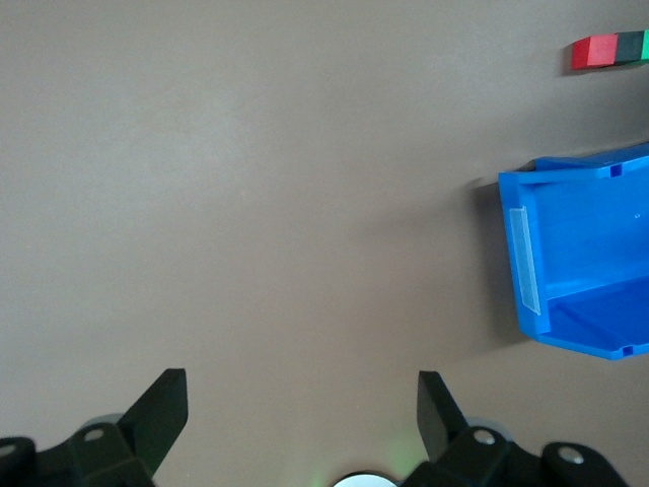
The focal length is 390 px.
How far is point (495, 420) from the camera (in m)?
0.654
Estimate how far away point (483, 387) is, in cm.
63.9
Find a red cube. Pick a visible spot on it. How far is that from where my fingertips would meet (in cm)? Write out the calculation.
Where the fingertips would meet: pixel (302, 396), depth ≈ 16.4 cm
Red cube: pixel (593, 51), depth ≈ 50.6 cm
Forward = object depth − fingertip depth = 50.6 − 16.4 = 34.2 cm
Right of the fingertips ≈ 35.6 cm
Down from the fingertips ≈ -31.8 cm
Distance = √(forward² + right² + down²) = √(34.2² + 35.6² + (-31.8)²) = 58.7 cm
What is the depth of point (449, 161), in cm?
55.5
